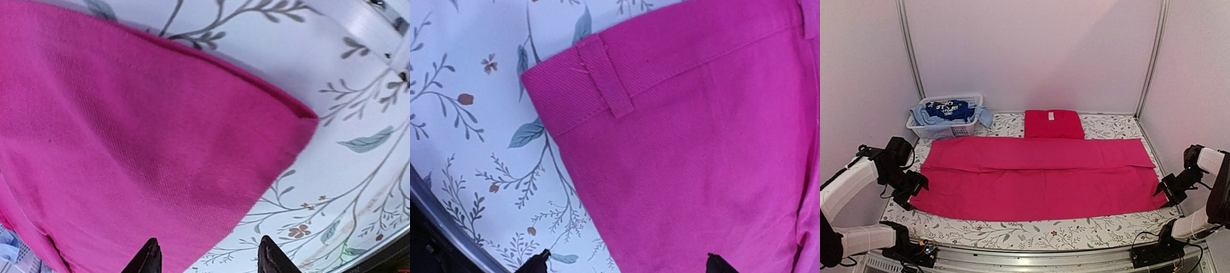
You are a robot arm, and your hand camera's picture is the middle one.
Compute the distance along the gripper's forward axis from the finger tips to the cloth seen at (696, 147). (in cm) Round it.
Close to 8 centimeters.
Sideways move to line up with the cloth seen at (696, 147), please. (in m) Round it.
About 0.05 meters right.
